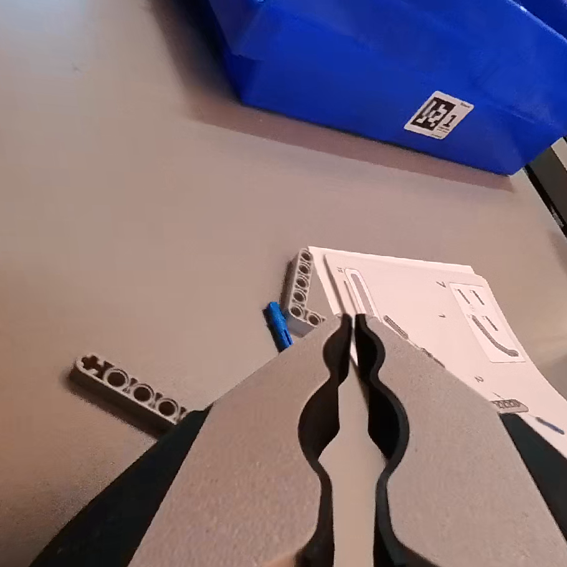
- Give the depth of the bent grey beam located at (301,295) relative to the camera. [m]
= 0.212
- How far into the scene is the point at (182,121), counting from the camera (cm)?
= 24.9
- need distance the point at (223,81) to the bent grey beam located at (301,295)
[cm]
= 13.5
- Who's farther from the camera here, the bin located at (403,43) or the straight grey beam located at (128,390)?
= bin
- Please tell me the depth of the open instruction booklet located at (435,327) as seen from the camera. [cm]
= 24.9
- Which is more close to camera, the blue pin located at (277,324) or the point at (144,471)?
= point at (144,471)
